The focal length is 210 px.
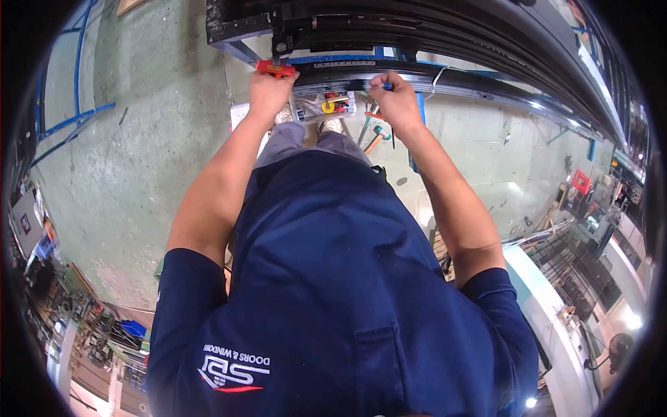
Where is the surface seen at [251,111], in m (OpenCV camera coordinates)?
(-0.132, -0.166, 0.304)

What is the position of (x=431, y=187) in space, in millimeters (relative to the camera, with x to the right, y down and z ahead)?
(167, -42, 332)

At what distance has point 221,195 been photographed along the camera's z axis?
0.276 metres

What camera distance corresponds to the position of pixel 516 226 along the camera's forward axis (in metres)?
2.120

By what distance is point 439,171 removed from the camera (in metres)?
0.303

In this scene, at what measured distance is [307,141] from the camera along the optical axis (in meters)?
1.202

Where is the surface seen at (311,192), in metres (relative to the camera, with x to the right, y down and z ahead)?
(-0.023, -0.023, 0.243)

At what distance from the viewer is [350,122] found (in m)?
1.215

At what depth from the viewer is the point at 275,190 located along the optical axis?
0.282 meters

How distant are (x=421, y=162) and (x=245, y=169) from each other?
28.4 cm

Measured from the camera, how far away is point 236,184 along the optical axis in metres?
0.294

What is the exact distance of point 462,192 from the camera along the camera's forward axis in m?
0.291

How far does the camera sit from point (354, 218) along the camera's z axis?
22.1cm
